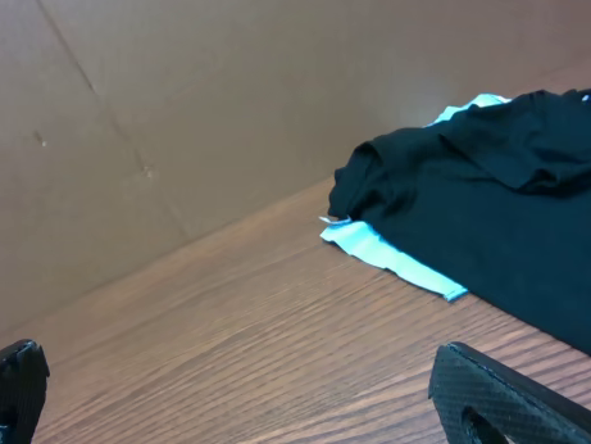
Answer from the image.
Along the approach direction, how far must the gripper still advance to reach the black fabric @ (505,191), in millimeters? Format: JSON -> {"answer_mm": 268}
For the black fabric, what's the left/right correction for the gripper, in millimeters? Format: JSON Use signs: + is right. -> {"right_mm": 234}
